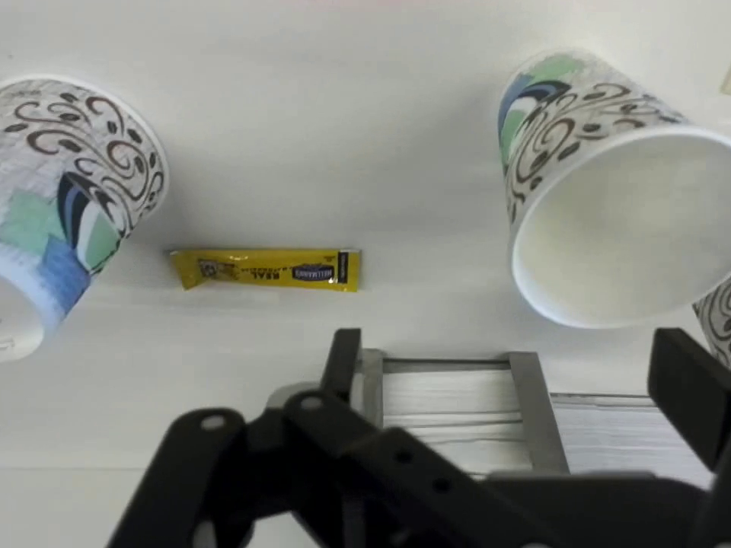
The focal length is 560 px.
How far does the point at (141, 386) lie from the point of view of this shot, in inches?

17.0in, roughly.

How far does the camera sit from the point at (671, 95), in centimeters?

27.1cm from the camera.

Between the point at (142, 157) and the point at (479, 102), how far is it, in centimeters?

My estimate is 17.0cm.

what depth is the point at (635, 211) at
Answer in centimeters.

21.3cm, roughly.

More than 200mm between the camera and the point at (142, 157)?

yep

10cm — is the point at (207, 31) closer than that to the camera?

nope

